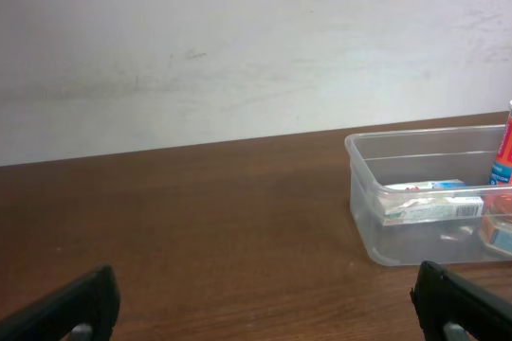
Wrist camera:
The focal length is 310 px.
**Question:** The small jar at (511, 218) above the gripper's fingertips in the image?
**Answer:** Yes.

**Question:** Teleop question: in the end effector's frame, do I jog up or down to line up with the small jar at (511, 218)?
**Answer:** In the gripper's own frame, pointing straight at the small jar at (511, 218) requires the gripper to move down.

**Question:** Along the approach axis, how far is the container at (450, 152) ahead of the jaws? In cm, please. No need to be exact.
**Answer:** It's 28 cm.

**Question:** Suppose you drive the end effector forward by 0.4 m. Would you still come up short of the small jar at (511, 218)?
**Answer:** No

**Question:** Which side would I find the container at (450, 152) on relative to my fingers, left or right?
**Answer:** That's right.

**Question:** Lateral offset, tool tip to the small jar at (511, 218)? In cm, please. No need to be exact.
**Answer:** For the small jar at (511, 218): 22 cm to the right.

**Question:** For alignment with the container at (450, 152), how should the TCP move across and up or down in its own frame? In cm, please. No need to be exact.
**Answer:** The alignment correction needed for the container at (450, 152) in the gripper's own frame is 23 cm to the right and 8 cm down.

